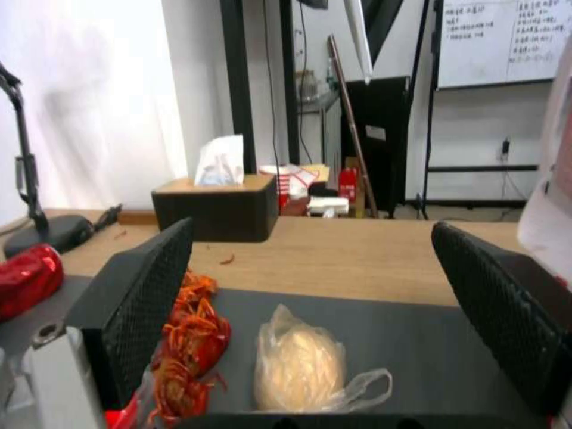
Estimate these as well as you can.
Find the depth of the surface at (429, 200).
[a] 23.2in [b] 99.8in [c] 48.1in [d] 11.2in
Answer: b
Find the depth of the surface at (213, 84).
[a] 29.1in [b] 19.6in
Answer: a
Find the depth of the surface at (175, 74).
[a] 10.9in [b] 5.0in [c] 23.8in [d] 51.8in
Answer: c
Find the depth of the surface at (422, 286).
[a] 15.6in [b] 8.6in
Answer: a
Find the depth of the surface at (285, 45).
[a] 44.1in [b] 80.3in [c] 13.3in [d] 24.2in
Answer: a
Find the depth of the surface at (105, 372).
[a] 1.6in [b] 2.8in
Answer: b
